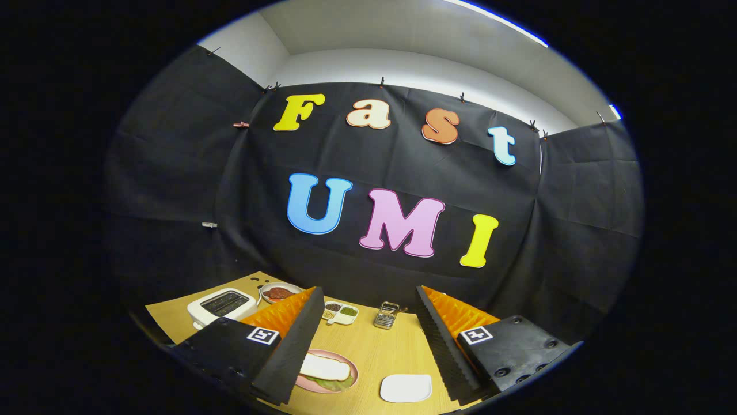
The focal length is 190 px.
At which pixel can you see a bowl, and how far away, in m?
[279, 292], 0.709 m

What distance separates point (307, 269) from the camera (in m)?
0.88

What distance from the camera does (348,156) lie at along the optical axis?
867 mm

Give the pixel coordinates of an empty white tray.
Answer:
[405,388]

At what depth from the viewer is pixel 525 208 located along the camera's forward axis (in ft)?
2.55

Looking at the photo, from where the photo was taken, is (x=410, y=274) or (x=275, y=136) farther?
(x=275, y=136)

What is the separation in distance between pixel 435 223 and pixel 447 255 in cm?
18.3

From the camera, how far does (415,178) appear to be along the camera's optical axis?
0.83 meters

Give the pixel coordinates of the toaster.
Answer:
(222, 305)

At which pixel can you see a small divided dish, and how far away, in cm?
[341,313], 66.4 cm

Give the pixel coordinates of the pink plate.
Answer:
(354, 378)

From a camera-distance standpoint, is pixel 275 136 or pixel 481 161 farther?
pixel 275 136

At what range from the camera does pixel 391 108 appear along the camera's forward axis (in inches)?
33.54

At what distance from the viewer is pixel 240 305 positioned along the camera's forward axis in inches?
14.08

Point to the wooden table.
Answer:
(375, 346)

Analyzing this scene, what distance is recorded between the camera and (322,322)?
23.31 inches

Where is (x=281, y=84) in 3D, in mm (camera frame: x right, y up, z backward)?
(-688, 1117, -946)

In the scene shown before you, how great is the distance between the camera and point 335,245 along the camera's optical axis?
0.86m

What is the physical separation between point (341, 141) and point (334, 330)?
95.7 cm

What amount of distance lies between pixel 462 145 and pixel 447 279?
0.76 meters

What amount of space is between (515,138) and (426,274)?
1.00m

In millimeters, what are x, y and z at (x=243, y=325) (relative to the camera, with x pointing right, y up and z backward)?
(-65, -64, -61)

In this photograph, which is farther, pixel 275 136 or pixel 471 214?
pixel 275 136
